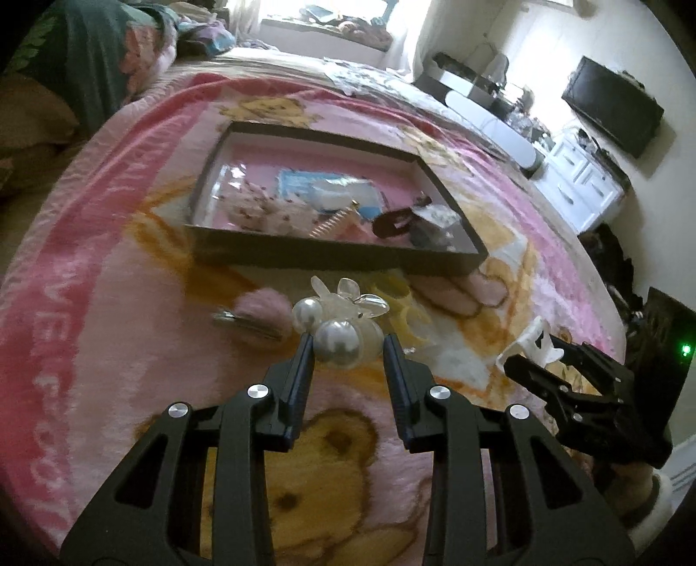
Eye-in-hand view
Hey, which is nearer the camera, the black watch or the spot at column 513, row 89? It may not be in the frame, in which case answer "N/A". N/A
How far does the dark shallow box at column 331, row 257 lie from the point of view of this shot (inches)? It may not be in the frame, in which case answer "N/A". 8.6 inches
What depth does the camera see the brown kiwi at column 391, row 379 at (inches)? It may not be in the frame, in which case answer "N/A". N/A
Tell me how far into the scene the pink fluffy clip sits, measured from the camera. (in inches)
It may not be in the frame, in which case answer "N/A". 6.1 inches
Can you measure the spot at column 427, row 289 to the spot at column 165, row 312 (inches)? 9.3 inches
